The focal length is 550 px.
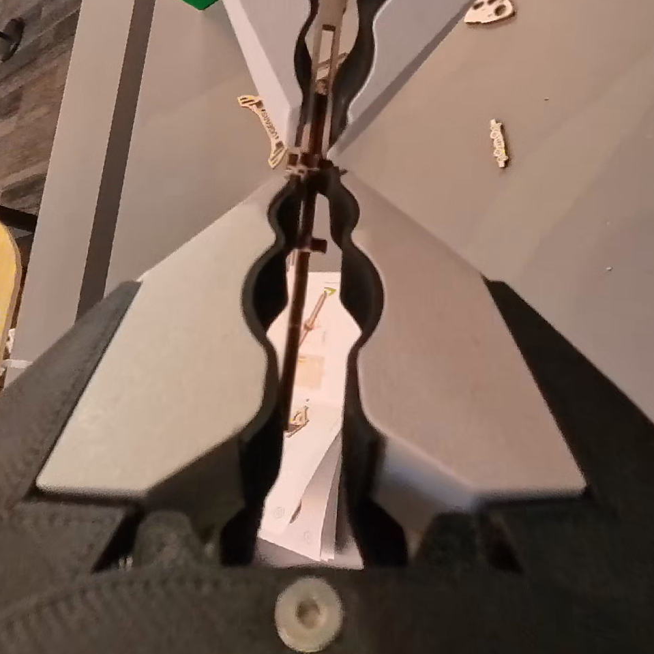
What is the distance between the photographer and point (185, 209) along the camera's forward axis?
0.50 metres

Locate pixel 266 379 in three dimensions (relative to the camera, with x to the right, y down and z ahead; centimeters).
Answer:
(-0.9, 0.7, 7.9)

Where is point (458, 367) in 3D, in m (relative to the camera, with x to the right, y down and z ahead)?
(0.019, 0.005, 0.081)

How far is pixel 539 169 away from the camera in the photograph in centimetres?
30.6

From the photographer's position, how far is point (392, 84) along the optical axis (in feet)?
0.42

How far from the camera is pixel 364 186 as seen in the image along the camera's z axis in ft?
0.39

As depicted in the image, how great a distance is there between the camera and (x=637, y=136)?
27.7cm

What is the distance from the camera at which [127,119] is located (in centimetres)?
58.3

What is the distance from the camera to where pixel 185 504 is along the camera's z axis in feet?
0.23

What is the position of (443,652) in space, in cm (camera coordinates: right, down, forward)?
(1.0, 2.7, 5.3)

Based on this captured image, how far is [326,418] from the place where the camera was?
365 mm

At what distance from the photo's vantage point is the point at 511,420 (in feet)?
0.24
